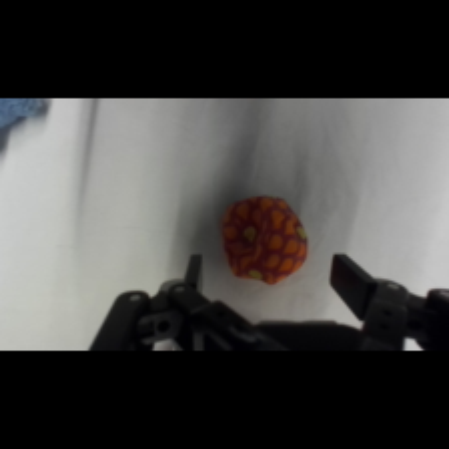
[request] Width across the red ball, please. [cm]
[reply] Somewhere near 6.0 cm.
